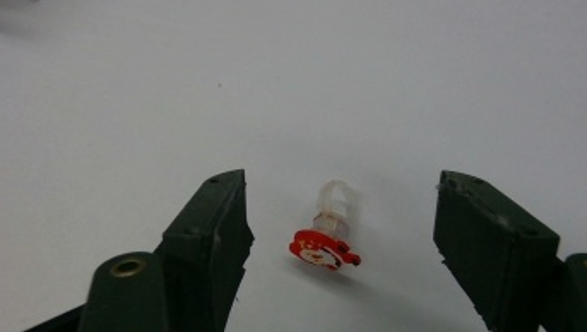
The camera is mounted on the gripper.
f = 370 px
Looking through the camera, the point at (x=137, y=225) is about 6.6 inches away.
Looking at the red cap seen at (x=329, y=231) and the point at (x=355, y=216), the camera sits closer to the red cap seen at (x=329, y=231).
Seen from the camera, the point at (x=546, y=57) lies at a depth of 7.3 inches.
The direct distance between the red cap seen at (x=329, y=231) and the point at (x=575, y=187) works out to 4.1 inches.
Measured in 3D, the distance from the point at (x=137, y=225) to the point at (x=269, y=269) is 2.5 inches.
